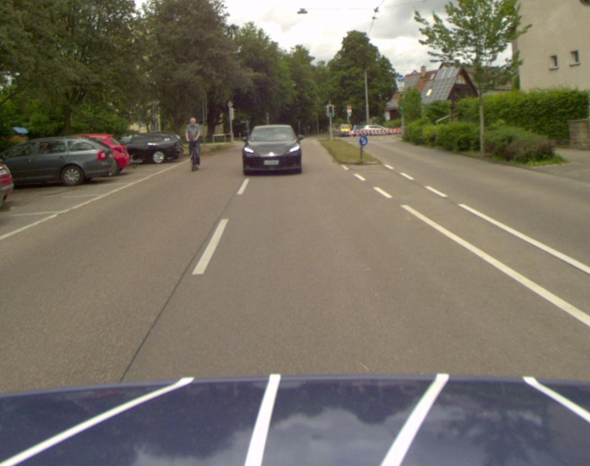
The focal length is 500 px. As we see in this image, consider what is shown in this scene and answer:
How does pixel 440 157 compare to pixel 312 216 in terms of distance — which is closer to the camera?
pixel 312 216

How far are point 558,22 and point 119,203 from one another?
104 feet

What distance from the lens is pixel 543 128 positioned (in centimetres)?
2188

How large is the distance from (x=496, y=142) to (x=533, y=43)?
21208mm

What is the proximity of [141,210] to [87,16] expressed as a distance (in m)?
13.3

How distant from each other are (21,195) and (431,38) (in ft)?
52.2

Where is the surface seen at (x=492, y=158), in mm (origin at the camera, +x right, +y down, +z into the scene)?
(7482, -2848, 18973)

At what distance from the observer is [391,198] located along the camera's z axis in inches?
429

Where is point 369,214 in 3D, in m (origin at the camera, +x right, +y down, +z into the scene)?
(1.34, -0.37, 9.25)

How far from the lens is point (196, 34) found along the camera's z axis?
93.5ft

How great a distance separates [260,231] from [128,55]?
18496 mm

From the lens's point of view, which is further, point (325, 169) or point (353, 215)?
point (325, 169)

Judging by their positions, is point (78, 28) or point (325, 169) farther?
point (78, 28)

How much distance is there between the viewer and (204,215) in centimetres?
942

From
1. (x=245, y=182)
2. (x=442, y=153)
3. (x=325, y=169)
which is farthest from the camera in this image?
(x=442, y=153)

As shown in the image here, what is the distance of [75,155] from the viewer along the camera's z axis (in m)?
14.1

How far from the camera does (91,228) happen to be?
8599 millimetres

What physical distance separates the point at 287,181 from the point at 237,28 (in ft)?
206

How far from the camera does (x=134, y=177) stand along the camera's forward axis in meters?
17.0

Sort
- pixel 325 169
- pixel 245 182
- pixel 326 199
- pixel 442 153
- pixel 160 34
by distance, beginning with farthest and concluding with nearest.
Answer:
pixel 160 34
pixel 442 153
pixel 325 169
pixel 245 182
pixel 326 199

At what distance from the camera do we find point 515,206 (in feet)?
31.7

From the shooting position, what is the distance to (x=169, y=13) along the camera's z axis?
27.5 meters

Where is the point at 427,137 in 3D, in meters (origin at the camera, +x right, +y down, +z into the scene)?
(7.32, -5.33, 27.29)
